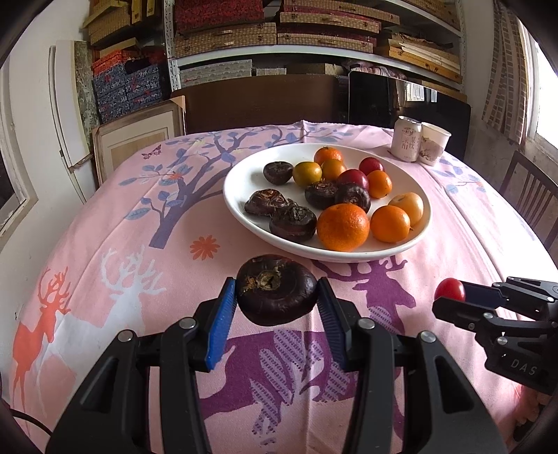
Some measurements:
How much is the width of the dark brown wrinkled fruit located at (276, 289)? A rough figure will do. Tell me briefly.
Answer: My estimate is 4 centimeters.
Between the white plate located at (244, 178) and the small red tomato located at (450, 287), which is at greater depth? Tell me briefly.
Answer: The white plate is more distant.
